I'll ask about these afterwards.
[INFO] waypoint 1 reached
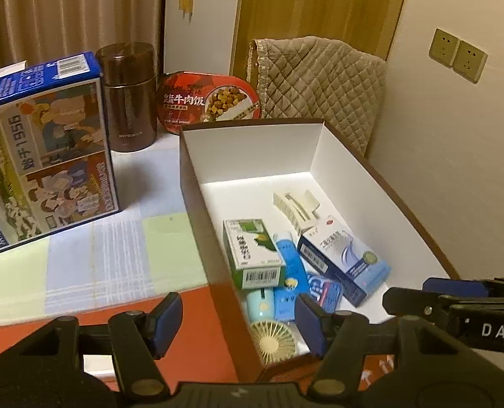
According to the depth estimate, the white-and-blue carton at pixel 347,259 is 38 centimeters from the camera.
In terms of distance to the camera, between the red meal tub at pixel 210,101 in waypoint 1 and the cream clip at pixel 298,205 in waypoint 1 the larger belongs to the red meal tub.
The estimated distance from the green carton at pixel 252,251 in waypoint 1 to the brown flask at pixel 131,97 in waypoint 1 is 35 centimeters.
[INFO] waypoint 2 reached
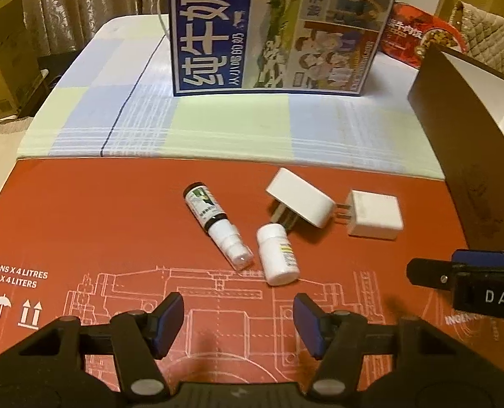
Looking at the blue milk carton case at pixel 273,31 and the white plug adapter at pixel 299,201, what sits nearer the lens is the white plug adapter.
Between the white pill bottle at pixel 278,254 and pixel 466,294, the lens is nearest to pixel 466,294.
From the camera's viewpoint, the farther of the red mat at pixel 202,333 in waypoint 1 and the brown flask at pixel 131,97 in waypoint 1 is the brown flask.
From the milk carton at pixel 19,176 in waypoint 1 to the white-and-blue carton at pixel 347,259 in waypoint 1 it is 43 centimeters.
